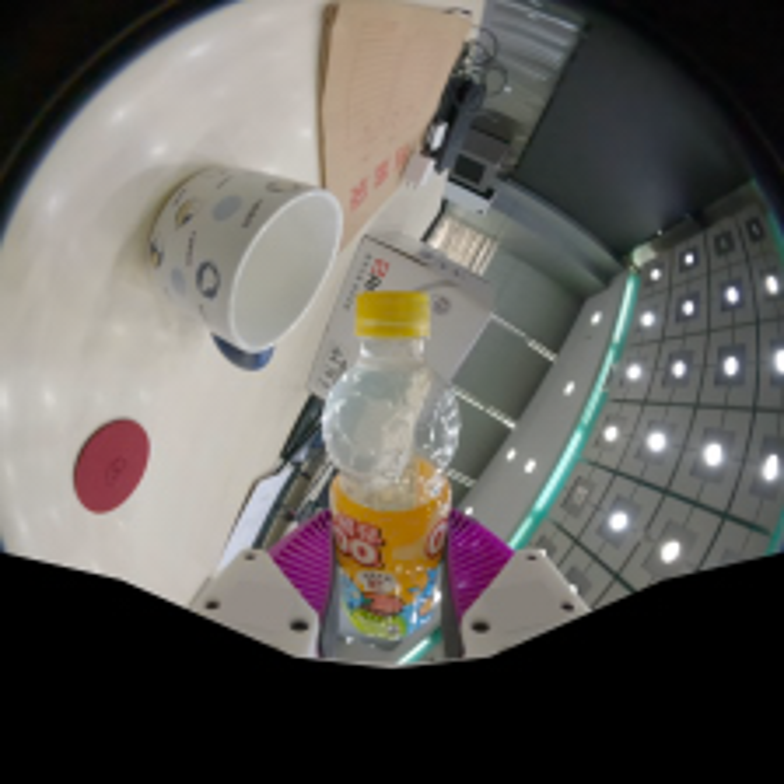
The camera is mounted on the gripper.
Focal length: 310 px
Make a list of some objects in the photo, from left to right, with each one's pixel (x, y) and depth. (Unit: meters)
1. white mug: [246, 253], 0.100 m
2. white cardboard box: [390, 260], 0.425 m

